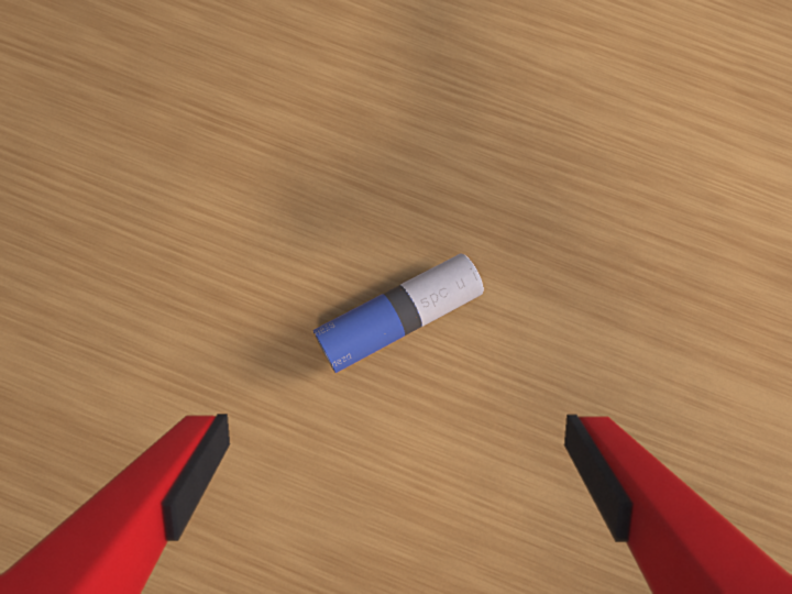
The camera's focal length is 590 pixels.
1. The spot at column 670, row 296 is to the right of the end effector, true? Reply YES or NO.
YES
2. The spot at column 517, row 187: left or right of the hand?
right
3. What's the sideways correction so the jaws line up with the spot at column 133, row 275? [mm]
104 to the left
